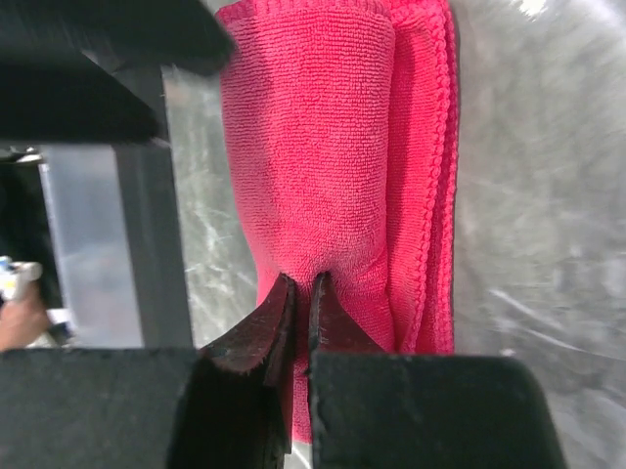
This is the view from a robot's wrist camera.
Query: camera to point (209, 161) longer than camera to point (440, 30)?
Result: Yes.
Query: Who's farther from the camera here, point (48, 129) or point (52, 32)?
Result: point (48, 129)
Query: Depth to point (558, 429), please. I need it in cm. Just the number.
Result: 12.5
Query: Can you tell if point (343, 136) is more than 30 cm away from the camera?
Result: No.
